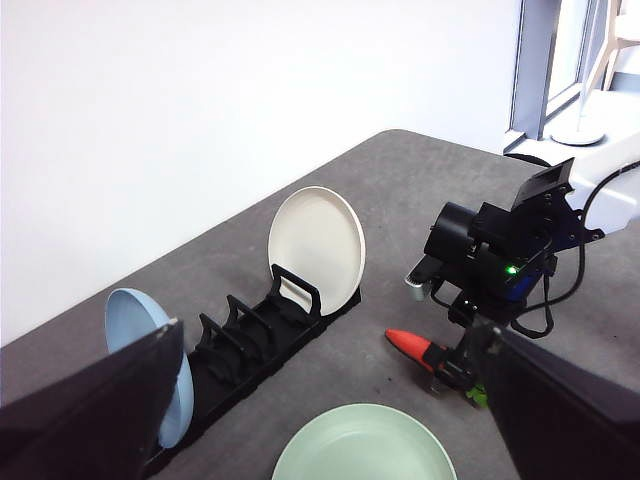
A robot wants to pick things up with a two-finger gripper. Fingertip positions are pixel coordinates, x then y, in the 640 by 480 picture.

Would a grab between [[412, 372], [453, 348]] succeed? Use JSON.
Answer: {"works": true}

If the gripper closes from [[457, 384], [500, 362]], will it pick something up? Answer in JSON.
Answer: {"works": false, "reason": "slips"}

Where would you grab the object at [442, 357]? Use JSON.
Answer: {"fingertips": [[429, 375], [470, 352]]}

